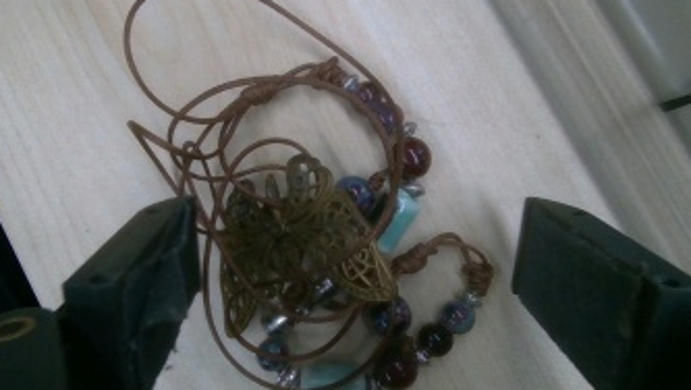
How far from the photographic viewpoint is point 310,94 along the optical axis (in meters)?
0.12

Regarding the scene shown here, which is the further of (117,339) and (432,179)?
(432,179)

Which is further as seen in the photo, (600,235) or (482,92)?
(482,92)

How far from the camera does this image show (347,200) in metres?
0.10

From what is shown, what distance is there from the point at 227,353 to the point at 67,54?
90mm

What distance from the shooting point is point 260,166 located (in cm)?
10.9

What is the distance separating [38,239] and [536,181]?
0.13 metres

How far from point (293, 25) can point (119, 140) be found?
5.5 centimetres

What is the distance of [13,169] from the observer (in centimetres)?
11.5

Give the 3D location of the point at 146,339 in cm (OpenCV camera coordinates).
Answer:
(-3.1, 2.2, 6.8)

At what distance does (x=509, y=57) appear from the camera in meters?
0.12

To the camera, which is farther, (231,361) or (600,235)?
(231,361)

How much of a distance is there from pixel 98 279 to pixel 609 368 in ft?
0.25

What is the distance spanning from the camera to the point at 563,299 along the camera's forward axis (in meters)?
0.08

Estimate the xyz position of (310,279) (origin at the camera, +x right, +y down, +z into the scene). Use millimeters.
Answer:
(-8, 19, 102)

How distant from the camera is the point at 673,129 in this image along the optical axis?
11.4 centimetres

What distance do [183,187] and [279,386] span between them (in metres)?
0.06

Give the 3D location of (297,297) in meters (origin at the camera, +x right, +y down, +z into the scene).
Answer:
(-0.011, 0.024, 0.104)

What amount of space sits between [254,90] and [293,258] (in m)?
0.04

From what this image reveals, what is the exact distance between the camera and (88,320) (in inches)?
2.35

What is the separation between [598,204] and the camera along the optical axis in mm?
114
